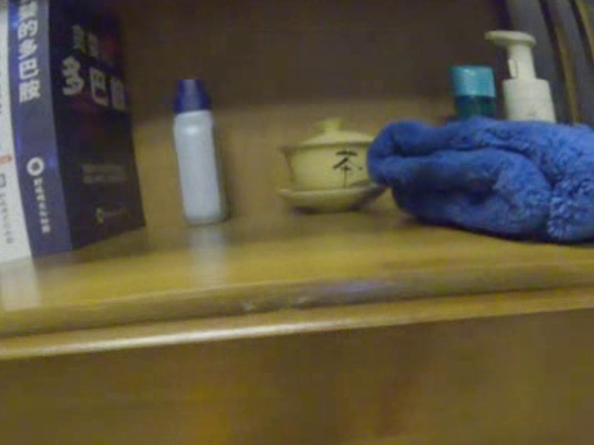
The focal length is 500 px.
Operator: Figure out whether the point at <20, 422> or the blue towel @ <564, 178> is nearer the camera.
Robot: point at <20, 422>
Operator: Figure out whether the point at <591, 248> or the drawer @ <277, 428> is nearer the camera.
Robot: drawer @ <277, 428>
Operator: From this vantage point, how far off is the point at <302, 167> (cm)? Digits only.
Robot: 38.0
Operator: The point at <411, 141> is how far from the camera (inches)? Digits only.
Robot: 10.5
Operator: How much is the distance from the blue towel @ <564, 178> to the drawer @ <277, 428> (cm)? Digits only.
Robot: 13.6
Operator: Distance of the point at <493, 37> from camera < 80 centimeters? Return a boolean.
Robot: true
